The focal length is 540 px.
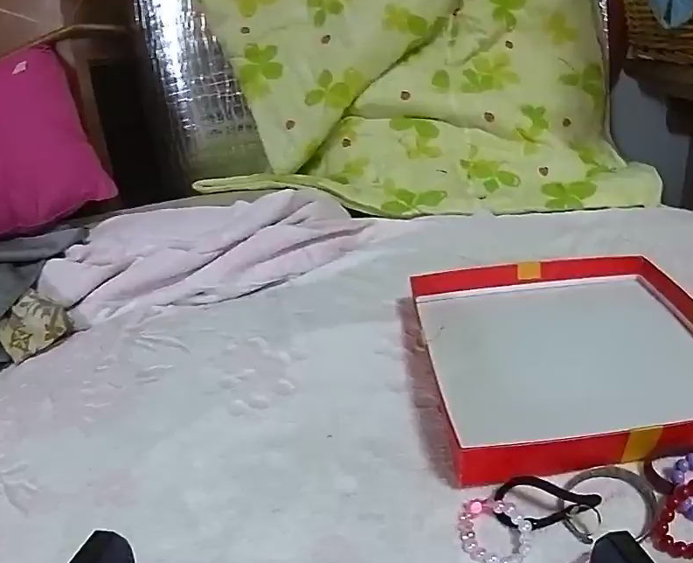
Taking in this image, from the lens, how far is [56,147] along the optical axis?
0.79 meters

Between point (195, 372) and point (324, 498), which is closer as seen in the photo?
point (324, 498)

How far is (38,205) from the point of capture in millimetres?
773

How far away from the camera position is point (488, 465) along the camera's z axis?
305mm

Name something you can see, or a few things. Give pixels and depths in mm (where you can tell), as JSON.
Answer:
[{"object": "black hair tie", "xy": [541, 512]}, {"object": "green floral quilt", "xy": [384, 0], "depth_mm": 934}, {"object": "blanket", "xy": [227, 480], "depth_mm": 352}, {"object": "shallow red box lid", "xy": [611, 451], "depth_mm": 300}]

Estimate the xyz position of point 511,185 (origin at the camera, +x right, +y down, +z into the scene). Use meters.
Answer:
(0.283, -0.173, 0.896)

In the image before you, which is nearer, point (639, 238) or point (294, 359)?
point (294, 359)

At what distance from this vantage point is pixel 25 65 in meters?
0.79

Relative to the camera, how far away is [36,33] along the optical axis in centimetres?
84.3

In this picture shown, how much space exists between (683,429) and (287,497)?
27.1cm

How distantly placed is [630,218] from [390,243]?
37.9 centimetres

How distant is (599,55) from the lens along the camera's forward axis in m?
0.96

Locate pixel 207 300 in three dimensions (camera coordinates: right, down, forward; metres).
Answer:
(-0.185, 0.022, 0.701)

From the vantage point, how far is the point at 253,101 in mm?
1030

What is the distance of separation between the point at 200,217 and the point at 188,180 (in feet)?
1.52

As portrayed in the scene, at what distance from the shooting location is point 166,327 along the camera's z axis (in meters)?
0.62

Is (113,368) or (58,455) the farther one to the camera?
(113,368)

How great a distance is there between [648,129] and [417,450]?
3.641 ft
